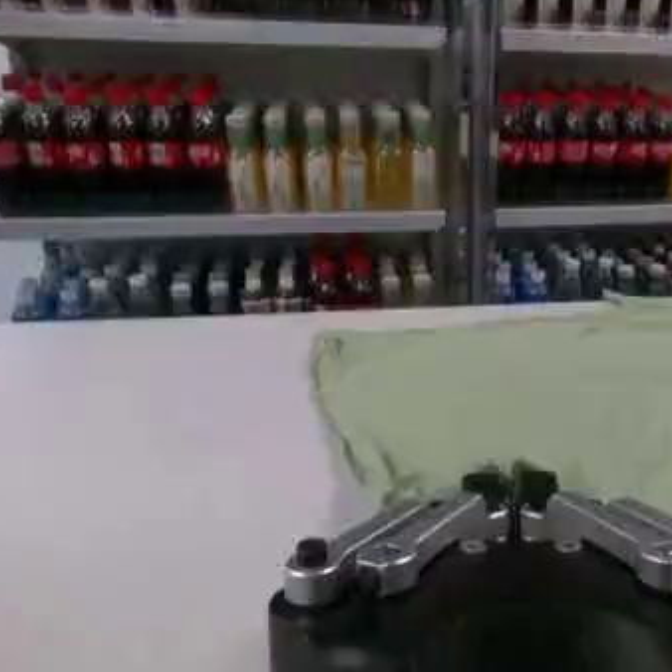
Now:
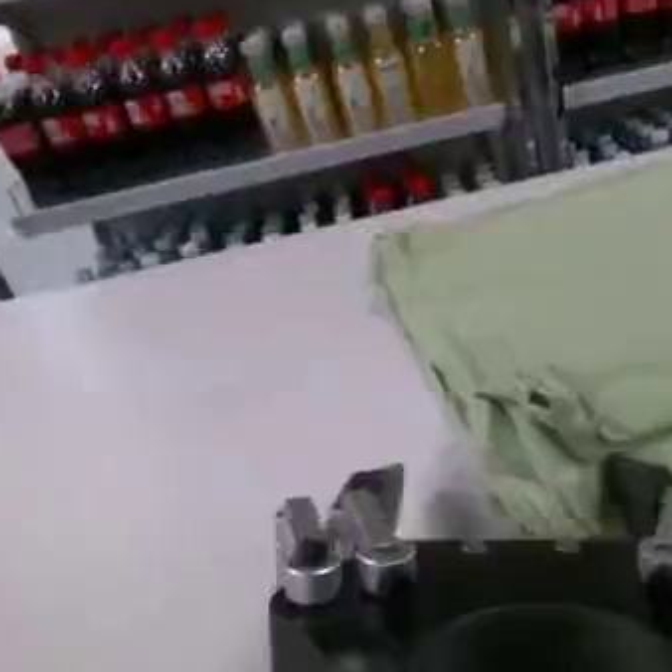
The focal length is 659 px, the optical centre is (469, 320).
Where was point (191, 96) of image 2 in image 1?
[172, 150]
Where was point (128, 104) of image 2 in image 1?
[111, 144]
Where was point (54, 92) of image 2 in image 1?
[44, 120]
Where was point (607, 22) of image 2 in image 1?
[543, 164]
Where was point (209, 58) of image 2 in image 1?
[195, 122]
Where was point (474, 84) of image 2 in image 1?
[422, 191]
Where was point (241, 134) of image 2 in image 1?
[210, 190]
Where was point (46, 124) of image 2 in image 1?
[31, 145]
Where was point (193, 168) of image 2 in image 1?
[158, 211]
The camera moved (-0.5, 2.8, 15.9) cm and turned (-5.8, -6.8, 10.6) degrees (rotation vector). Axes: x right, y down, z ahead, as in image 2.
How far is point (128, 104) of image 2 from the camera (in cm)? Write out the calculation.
Match in image 1: (111, 144)
Lens distortion: small
Without the rotation = (111, 144) rotated by (5.8, 6.8, -10.6) degrees = (168, 144)
Parallax in x = 168 - 128 = 40 px
Pixels from centre = 168 - 469 = -301 px
Depth = (focal length * move right - pixels from centre * move ahead) / parallax = (659 * (-0.5) - (-301) * 15.9) / 40 = (-329.5 - (-4785.9)) / 40 = 4456.4 / 40 = 111.4 cm
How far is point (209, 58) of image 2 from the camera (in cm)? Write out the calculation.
Match in image 1: (195, 122)
Lens distortion: small
Without the rotation = (195, 122) rotated by (5.8, 6.8, -10.6) degrees = (239, 105)
Parallax in y = 105 - 58 = 47 px
Pixels from centre = 105 - 320 = -215 px
Depth = (focal length * move down - pixels from centre * move ahead) / parallax = (659 * 2.8 - (-215) * 15.9) / 47 = (1845.2 - (-3418.5)) / 47 = 5263.7 / 47 = 112.0 cm
